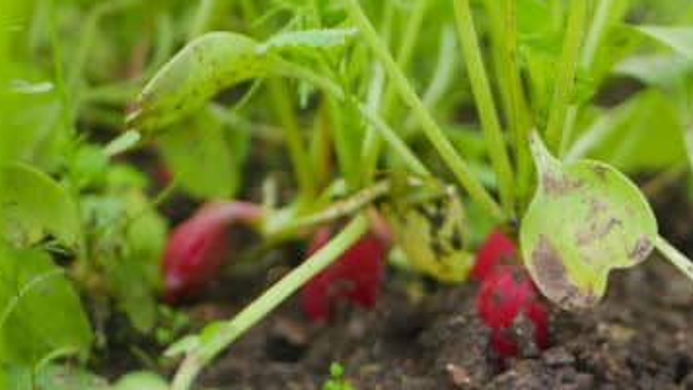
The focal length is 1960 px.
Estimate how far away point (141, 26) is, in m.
0.52
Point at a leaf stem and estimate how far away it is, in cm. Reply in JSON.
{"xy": [392, 71], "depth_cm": 38.5}
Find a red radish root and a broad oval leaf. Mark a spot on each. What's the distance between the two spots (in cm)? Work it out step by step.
Red radish root: pixel (201, 246), depth ≈ 45.7 cm
Broad oval leaf: pixel (583, 227), depth ≈ 37.1 cm
Difference in the image plane ≈ 8.8 cm
Depth difference = 45.7 - 37.1 = 8.6 cm
Distance = sqrt(difference in the image plane^2 + depth difference^2) = sqrt(8.8^2 + 8.6^2) = 12.3 cm
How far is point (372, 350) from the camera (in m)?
0.43
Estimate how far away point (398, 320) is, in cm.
43.8
